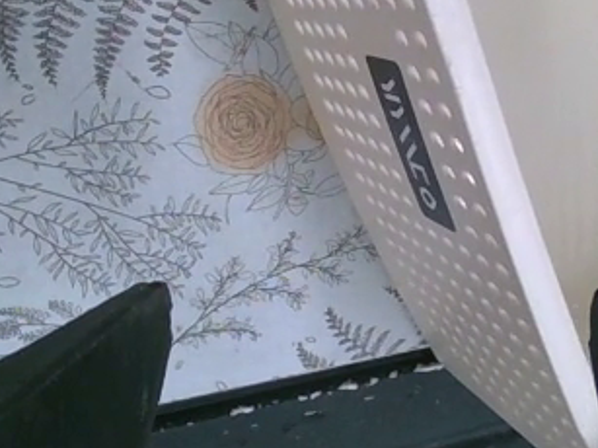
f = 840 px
pixel (x=263, y=322)/pixel (x=102, y=51) closer to camera ... Pixel (x=102, y=51)
pixel (x=2, y=234)/pixel (x=80, y=349) closer to camera ... Pixel (x=80, y=349)
pixel (x=195, y=355)/pixel (x=532, y=386) closer to camera ... Pixel (x=532, y=386)
pixel (x=291, y=242) observed depth ... 36 centimeters
straight-line distance pixel (x=263, y=322) to pixel (x=291, y=242) ... 4 centimeters
direct distance pixel (x=2, y=234)–pixel (x=80, y=349) ... 22 centimeters
